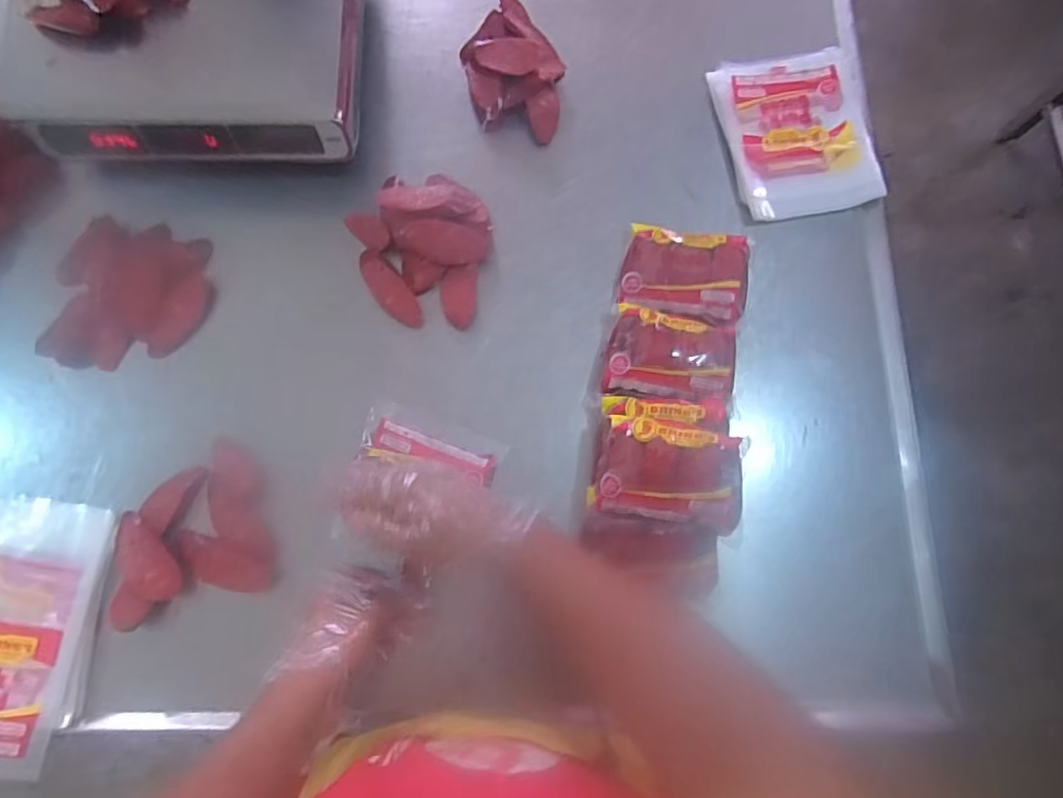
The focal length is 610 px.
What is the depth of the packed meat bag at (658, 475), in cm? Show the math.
Endpoints: (595, 460), (742, 490)
True span ≈ 14.1 cm
Apparent span = √((742 − 595)² + (490 − 460)²) = 150 px
Distance = focal length × true span / apparent span = 610 × 14.1 / 150 = 57.3 cm
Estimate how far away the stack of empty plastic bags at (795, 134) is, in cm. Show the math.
Endpoints: (775, 60), (818, 215)
True span ≈ 18.9 cm
Apparent span = √((818 − 775)² + (215 − 60)²) = 161 px
Distance = focal length × true span / apparent span = 610 × 18.9 / 161 = 71.6 cm
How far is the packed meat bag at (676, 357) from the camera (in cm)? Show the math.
Endpoints: (603, 351), (736, 351)
True span ≈ 14.2 cm
Apparent span = 736 − 603 = 133 px
Distance = focal length × true span / apparent span = 610 × 14.2 / 133 = 65.1 cm
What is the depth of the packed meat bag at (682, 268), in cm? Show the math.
Endpoints: (620, 267), (748, 284)
True span ≈ 14.3 cm
Apparent span = √((748 − 620)² + (284 − 267)²) = 129 px
Distance = focal length × true span / apparent span = 610 × 14.3 / 129 = 67.6 cm
